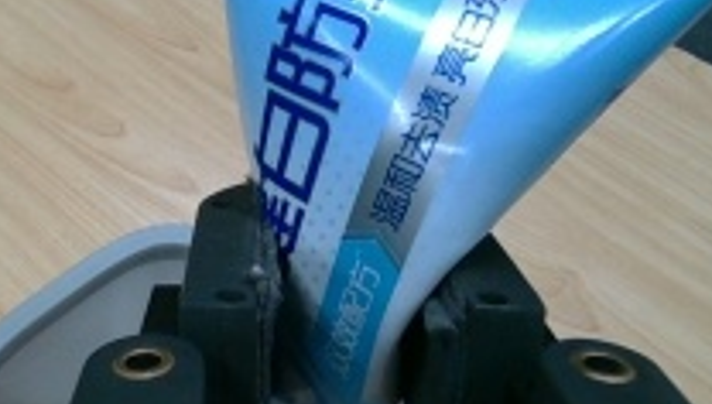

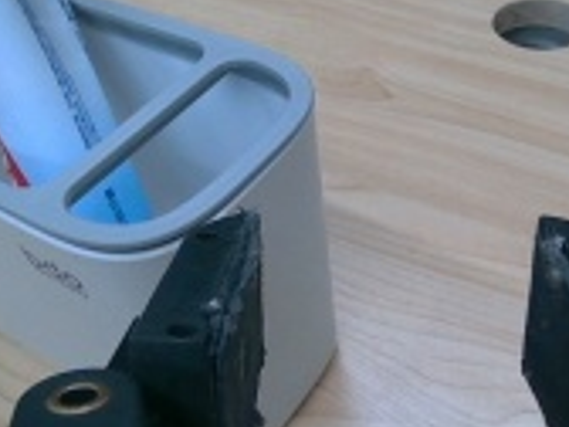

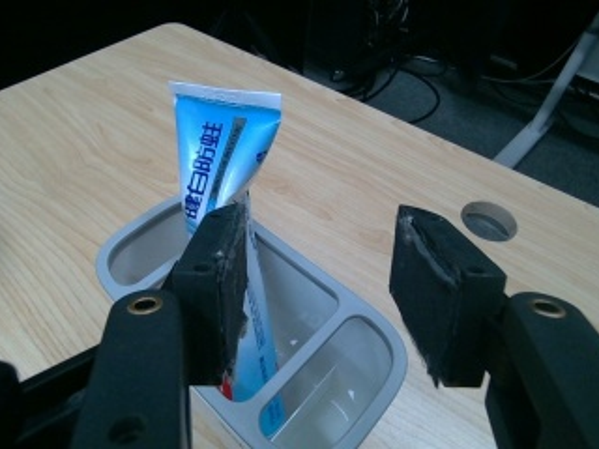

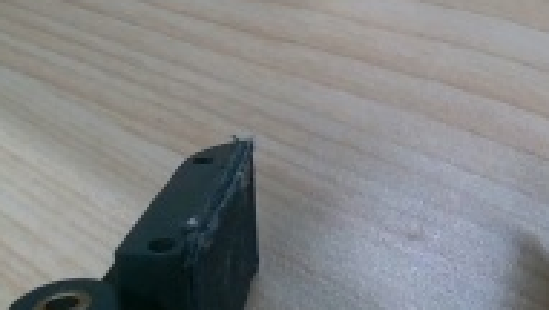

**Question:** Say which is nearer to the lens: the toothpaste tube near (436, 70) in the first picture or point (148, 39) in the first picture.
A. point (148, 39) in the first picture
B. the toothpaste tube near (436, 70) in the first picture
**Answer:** B. the toothpaste tube near (436, 70) in the first picture

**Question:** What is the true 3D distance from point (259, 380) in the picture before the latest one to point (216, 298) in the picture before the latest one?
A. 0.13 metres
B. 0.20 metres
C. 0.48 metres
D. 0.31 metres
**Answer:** A. 0.13 metres

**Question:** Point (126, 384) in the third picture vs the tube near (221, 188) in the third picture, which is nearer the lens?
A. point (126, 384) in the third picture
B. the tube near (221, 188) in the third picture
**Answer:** A. point (126, 384) in the third picture

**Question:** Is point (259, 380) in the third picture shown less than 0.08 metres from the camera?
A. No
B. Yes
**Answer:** A. No

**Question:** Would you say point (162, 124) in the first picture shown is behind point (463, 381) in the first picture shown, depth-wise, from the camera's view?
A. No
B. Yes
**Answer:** B. Yes

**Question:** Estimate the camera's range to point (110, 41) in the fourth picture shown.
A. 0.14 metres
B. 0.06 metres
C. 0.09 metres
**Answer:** A. 0.14 metres

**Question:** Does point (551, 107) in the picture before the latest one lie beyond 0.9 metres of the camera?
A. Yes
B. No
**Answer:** A. Yes

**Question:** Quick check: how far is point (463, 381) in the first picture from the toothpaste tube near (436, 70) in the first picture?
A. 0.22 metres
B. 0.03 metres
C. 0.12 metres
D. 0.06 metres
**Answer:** B. 0.03 metres

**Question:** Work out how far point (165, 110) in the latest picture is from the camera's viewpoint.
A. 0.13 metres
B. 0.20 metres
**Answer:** A. 0.13 metres

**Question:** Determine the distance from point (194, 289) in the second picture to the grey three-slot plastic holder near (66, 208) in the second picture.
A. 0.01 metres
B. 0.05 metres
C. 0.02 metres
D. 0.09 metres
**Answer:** D. 0.09 metres

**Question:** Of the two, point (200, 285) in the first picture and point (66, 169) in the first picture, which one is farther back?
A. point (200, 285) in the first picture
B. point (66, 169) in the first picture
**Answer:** B. point (66, 169) in the first picture

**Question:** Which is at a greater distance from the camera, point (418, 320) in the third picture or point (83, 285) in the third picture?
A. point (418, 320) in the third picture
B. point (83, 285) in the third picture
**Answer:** B. point (83, 285) in the third picture

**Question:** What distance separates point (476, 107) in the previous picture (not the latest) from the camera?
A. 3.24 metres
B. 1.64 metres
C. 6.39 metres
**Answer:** B. 1.64 metres

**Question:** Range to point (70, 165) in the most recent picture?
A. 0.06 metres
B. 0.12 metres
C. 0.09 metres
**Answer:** B. 0.12 metres

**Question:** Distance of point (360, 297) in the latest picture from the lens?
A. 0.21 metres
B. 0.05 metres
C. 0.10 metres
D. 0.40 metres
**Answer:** C. 0.10 metres

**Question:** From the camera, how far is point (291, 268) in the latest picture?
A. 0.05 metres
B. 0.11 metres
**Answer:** B. 0.11 metres

